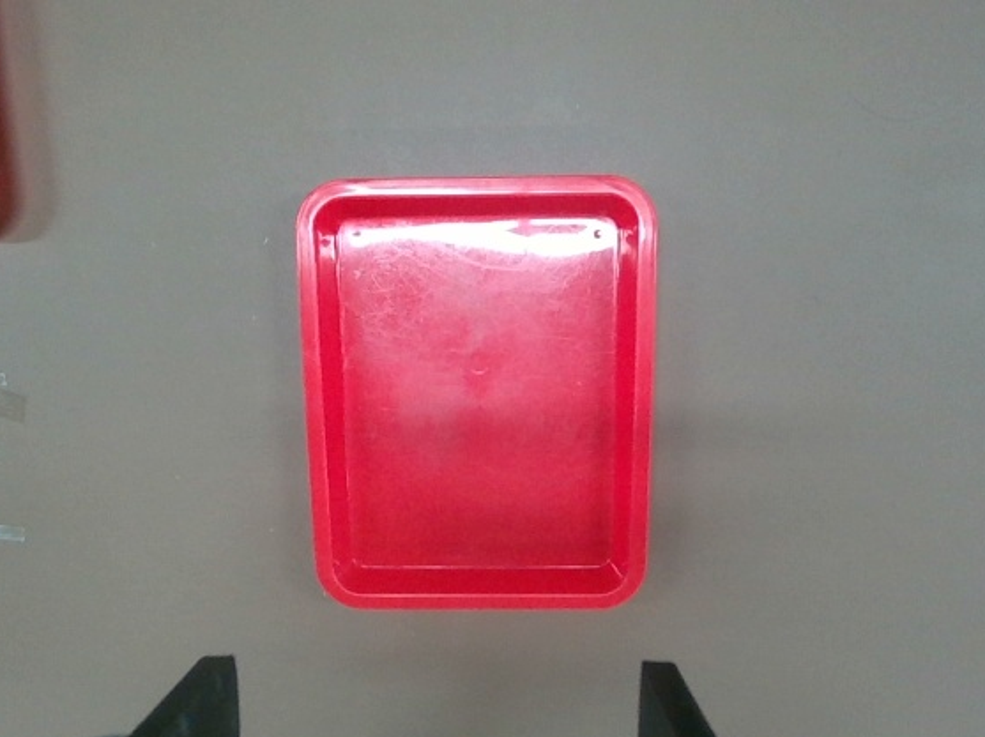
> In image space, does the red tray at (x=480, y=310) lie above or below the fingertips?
Above.
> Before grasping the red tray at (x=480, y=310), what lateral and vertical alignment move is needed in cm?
0.6 centimetres to the right, then 10.7 centimetres up.
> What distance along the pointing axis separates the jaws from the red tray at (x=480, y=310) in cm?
38.8 centimetres.
